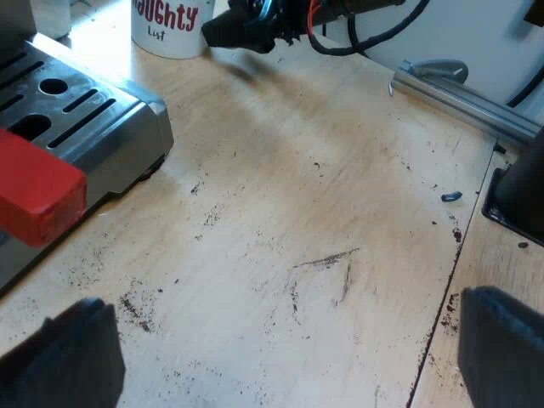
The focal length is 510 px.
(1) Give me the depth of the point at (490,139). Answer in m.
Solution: Close to 0.571 meters.
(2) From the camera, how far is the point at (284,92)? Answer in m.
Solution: 0.532 meters, roughly.
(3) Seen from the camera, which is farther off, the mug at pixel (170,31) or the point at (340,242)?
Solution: I think the mug at pixel (170,31).
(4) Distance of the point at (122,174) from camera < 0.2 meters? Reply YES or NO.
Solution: NO
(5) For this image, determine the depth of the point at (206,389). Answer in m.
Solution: It's roughly 0.311 meters from the lens.
